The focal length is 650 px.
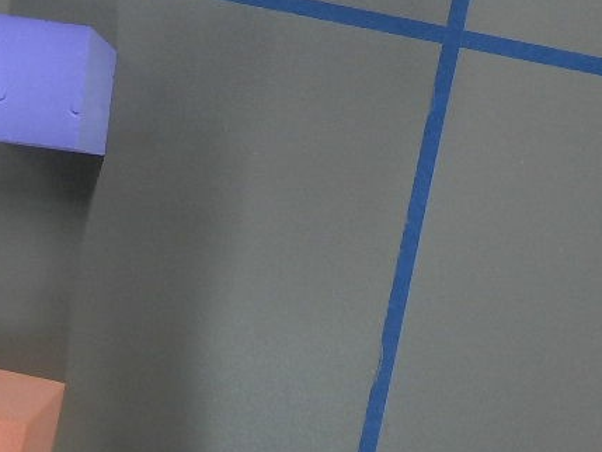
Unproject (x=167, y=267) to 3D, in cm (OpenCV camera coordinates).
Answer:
(-7.8, 2.4, 37.4)

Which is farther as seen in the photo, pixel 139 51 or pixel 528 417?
pixel 528 417

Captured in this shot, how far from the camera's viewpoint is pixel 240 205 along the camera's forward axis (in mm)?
375

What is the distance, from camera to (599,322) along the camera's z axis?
0.40 meters

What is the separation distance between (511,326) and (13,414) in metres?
0.28

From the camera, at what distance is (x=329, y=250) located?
0.38 meters

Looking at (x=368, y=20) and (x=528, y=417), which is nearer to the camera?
(x=368, y=20)

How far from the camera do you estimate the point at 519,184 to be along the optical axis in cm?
38.6

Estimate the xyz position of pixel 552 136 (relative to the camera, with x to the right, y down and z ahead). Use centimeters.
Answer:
(14.6, -5.2, 38.6)

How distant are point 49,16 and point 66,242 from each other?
131 millimetres

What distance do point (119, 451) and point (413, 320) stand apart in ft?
0.61

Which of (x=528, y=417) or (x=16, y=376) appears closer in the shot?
(x=16, y=376)

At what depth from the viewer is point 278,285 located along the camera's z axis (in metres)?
0.38

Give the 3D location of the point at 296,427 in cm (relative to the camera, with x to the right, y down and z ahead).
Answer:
(-0.3, 11.7, 38.7)

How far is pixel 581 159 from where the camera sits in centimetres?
38.8

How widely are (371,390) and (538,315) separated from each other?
107 mm

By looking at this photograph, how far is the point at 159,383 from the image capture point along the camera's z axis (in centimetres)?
37.9

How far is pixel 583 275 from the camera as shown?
0.39 metres

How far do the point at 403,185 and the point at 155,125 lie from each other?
0.487 feet

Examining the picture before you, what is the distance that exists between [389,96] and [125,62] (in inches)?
6.08

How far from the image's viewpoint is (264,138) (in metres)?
0.37
